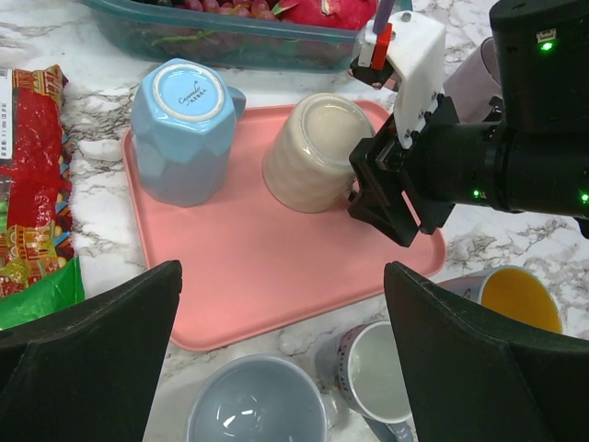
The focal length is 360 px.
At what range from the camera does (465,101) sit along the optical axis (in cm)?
45.2

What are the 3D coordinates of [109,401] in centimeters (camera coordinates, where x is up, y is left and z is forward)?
(-4.6, 4.9, 9.3)

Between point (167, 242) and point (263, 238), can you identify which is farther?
point (263, 238)

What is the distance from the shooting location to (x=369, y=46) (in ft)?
0.688

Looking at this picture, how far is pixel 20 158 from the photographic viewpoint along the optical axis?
0.267 metres

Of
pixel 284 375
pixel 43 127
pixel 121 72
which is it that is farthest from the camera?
pixel 121 72

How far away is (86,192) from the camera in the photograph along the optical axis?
310 millimetres

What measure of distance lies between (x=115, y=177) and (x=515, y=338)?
33.3 cm

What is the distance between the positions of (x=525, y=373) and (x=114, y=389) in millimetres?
97

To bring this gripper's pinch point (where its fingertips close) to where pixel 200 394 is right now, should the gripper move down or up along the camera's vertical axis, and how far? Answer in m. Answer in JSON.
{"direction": "down", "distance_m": 0.079}

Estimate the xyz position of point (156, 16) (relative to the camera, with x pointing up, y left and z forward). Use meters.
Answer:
(0.171, 0.114, 0.291)

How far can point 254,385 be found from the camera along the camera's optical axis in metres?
0.255

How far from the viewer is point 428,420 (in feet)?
0.334

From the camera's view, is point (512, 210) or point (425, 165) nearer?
point (512, 210)

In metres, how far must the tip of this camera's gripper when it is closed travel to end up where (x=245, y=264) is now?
0.190

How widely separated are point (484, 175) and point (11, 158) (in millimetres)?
329

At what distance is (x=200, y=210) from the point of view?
1.104 feet

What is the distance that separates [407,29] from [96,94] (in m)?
0.288

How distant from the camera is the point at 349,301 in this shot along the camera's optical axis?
0.344 metres

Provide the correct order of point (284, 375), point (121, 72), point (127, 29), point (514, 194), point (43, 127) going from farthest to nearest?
1. point (121, 72)
2. point (127, 29)
3. point (43, 127)
4. point (284, 375)
5. point (514, 194)

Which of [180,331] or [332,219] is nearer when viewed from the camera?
[180,331]

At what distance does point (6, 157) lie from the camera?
26.1cm

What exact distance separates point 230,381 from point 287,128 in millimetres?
200

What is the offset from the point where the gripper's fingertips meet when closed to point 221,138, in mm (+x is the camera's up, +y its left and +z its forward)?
(82, 48, 111)

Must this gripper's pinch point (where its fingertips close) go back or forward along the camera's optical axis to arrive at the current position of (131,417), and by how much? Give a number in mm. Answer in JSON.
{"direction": "back", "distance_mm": 44}

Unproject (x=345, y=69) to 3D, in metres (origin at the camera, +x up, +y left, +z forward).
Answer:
(0.196, -0.061, 0.452)

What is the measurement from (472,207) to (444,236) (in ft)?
0.218
